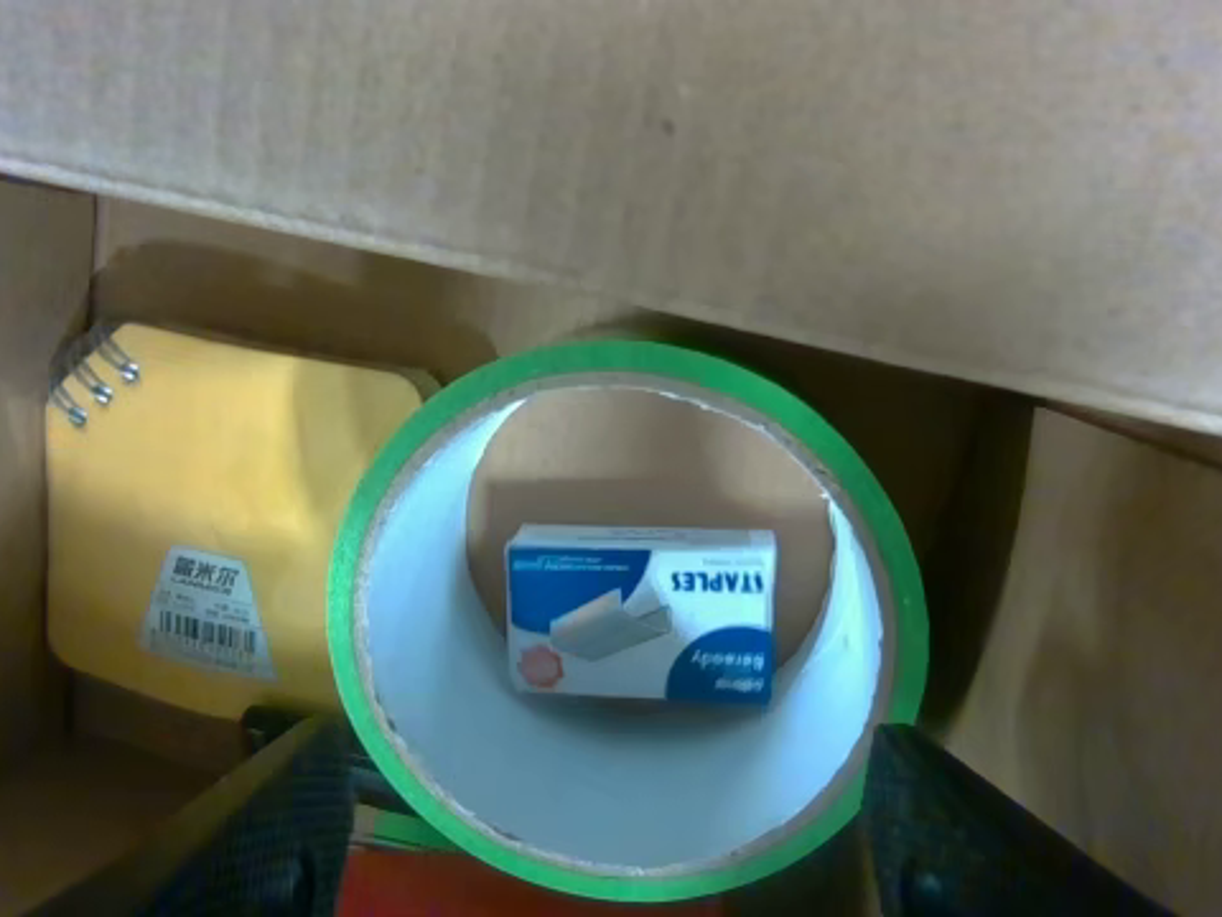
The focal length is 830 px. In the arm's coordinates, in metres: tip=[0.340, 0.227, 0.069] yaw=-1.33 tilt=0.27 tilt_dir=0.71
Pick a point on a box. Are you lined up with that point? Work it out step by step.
Box: at (637, 622)
Spot straight below the gripper: (654, 578)
Offset right in the picture ≈ -0.002 m
Offset up in the picture ≈ -0.009 m
Picture right, in the arm's axes = (cos(yaw), sin(yaw)) = (cos(-1.33), sin(-1.33)) = (0.238, -0.971)
Picture up, in the arm's axes = (-sin(yaw), cos(yaw)) = (0.971, 0.238)
Move = offset right × picture right + offset up × picture up = -0.002 × (0.238, -0.971) + (-0.009) × (0.971, 0.238) = (-0.009, 0.000) m
Target = tip + move = (0.340, 0.227) + (-0.009, 0.000) = (0.331, 0.227) m
Distance to move = √((-0.009)² + 0.000²) = 0.009 m
Lined up (within 0.02 m)? 0.009 < 0.02, so yes
